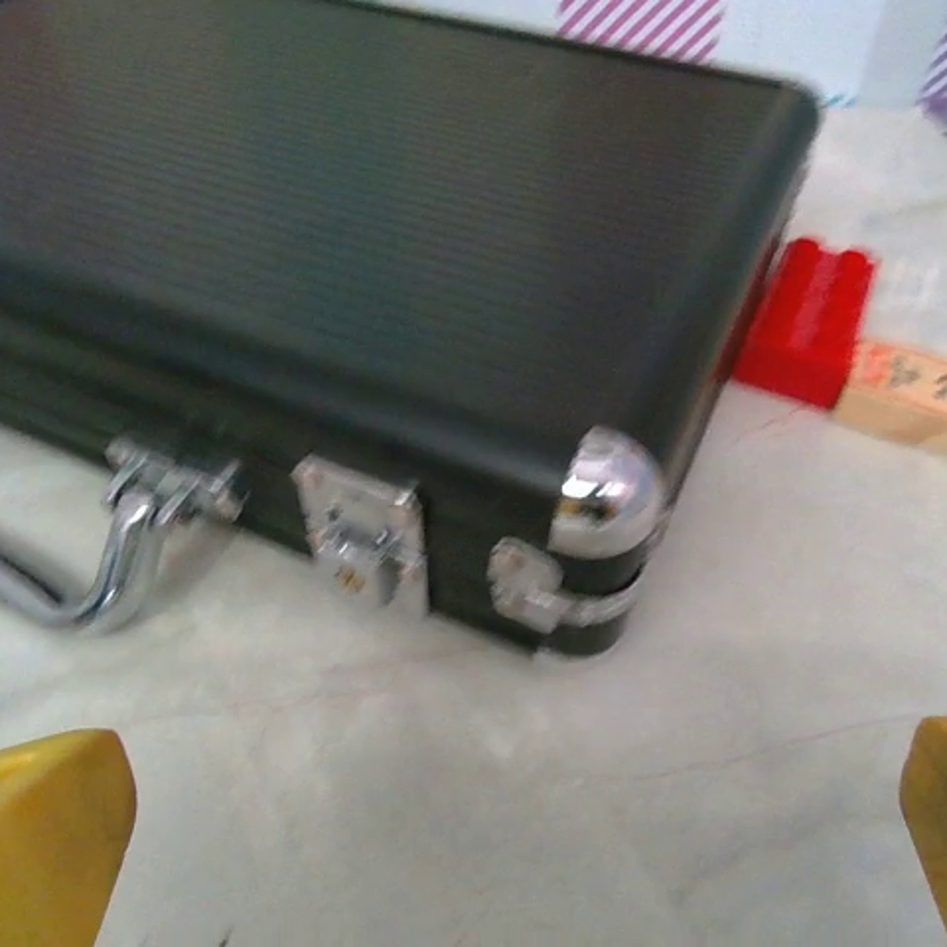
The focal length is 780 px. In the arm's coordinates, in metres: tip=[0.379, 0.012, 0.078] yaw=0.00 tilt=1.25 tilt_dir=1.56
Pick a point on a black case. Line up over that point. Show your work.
Black case: at (444, 261)
Going straight down, the gripper lands at: (499, 930)
Offset right in the picture ≈ -0.015 m
Offset up in the picture ≈ 0.114 m
Picture right, in the arm's axes = (cos(yaw), sin(yaw)) = (cos(0.00), sin(0.00)) = (1.000, 0.000)
Picture up, in the arm's axes = (-sin(yaw), cos(yaw)) = (0.000, 1.000)
Move = offset right * picture right + offset up * picture up = -0.015 * (1.000, 0.000) + 0.114 * (0.000, 1.000) = (-0.015, 0.114) m
Goal = tip + move = (0.379, 0.012) + (-0.015, 0.114) = (0.364, 0.126) m
Length of the move = sqrt((-0.015)^2 + 0.114^2) = 0.115 m
Lined up before the move (within 0.02 m)? 0.115 >= 0.02, so no
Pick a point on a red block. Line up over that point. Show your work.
Red block: at (800, 344)
Going straight down, the gripper lands at: (499, 930)
Offset right in the picture ≈ 0.088 m
Offset up in the picture ≈ 0.151 m
Picture right, in the arm's axes = (cos(yaw), sin(yaw)) = (cos(0.00), sin(0.00)) = (1.000, 0.000)
Picture up, in the arm's axes = (-sin(yaw), cos(yaw)) = (0.000, 1.000)
Move = offset right * picture right + offset up * picture up = 0.088 * (1.000, 0.000) + 0.151 * (0.000, 1.000) = (0.088, 0.151) m
Goal = tip + move = (0.379, 0.012) + (0.088, 0.151) = (0.467, 0.163) m
Length of the move = sqrt(0.088^2 + 0.151^2) = 0.175 m
Lined up before the move (within 0.02 m)? 0.175 >= 0.02, so no
